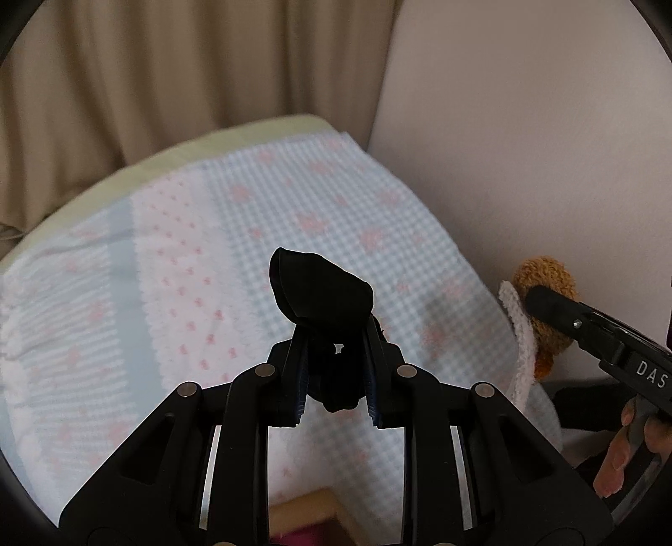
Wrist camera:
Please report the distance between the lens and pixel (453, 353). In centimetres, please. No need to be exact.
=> 36 centimetres.
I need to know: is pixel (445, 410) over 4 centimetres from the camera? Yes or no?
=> Yes.
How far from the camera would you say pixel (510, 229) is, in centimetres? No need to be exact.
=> 45 centimetres.
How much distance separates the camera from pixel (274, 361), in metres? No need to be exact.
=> 0.09 metres.
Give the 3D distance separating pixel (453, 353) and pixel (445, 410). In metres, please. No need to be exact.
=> 0.35 metres.
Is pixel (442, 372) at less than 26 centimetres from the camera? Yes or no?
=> No.
